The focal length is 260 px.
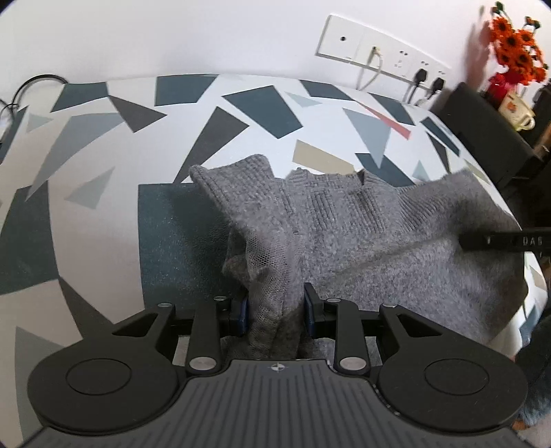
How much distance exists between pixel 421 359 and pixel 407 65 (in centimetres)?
64.5

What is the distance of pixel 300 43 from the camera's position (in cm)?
38.8

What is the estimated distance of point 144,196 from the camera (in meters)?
0.214

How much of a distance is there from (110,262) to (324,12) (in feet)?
1.641

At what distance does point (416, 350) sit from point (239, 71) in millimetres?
488

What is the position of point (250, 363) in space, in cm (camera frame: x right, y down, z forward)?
(-0.7, 3.7, 6.3)

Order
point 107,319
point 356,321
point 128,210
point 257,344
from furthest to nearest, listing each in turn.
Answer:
point 128,210 > point 107,319 > point 257,344 > point 356,321

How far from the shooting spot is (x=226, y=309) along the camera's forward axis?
105 mm

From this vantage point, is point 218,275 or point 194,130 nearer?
point 218,275

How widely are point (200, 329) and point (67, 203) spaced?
219 mm

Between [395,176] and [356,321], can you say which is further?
[395,176]

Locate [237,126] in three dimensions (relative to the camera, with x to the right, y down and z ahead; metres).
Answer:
(-0.049, -0.126, 0.303)

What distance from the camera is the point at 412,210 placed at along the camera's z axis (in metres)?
0.179

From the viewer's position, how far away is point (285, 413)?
45 mm

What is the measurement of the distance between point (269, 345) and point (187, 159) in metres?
0.206

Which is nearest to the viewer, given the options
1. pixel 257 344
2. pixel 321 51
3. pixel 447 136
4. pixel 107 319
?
pixel 257 344

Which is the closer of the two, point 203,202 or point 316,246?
point 316,246

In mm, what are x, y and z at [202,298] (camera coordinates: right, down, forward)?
(-53, 51, 175)

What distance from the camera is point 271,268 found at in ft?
0.439

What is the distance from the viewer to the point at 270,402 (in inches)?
1.89

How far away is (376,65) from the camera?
45.4cm

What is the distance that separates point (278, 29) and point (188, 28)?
157 millimetres

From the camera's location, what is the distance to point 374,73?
0.476 metres
